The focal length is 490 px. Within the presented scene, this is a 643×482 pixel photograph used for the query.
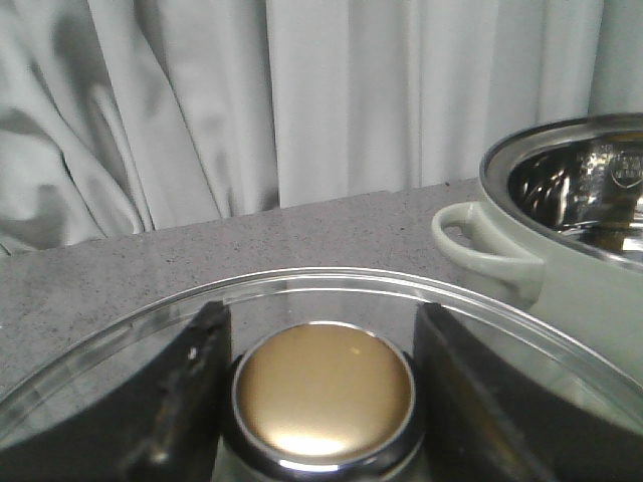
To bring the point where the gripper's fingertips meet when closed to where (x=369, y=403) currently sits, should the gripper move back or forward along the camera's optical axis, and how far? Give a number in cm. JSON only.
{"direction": "back", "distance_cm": 2.3}

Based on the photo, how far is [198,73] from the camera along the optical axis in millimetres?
547

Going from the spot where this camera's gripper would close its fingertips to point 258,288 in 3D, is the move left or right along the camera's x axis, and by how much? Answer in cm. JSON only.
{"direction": "left", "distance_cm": 3.0}

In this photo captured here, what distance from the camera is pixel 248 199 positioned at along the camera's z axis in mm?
606

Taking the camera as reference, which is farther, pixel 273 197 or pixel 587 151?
pixel 273 197

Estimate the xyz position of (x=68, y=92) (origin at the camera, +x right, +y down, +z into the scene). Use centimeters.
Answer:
(-26.5, -13.4, 52.2)

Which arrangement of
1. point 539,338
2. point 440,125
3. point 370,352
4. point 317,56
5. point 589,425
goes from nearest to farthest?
point 589,425 → point 370,352 → point 539,338 → point 317,56 → point 440,125

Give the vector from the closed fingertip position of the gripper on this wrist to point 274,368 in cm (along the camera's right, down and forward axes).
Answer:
(-0.9, -0.3, -1.5)

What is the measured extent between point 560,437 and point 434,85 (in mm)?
565

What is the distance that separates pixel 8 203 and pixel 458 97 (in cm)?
51.7

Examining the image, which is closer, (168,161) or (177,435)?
(177,435)

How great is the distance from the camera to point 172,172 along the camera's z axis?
1.852 ft

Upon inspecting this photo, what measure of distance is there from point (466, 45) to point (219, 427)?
1.804ft

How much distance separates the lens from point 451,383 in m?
0.090

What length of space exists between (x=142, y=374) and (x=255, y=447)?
0.024 meters

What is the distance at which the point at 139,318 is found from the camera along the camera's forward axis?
0.219m

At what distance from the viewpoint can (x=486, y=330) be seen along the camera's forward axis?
21.1 cm

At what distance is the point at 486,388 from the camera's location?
7.7 cm

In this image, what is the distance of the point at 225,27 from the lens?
0.508 m

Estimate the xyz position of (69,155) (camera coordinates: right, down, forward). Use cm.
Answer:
(-27.3, -7.1, 54.1)

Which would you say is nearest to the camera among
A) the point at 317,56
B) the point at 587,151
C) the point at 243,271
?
the point at 587,151

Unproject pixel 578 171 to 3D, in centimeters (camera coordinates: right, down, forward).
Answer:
(19.8, -3.9, 38.7)

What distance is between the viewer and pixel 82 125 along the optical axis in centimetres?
54.0

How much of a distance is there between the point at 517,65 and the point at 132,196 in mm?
476

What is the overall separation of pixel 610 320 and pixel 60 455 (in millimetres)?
235

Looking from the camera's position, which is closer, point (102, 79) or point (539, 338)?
point (539, 338)

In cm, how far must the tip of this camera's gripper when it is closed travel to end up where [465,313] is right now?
12.0
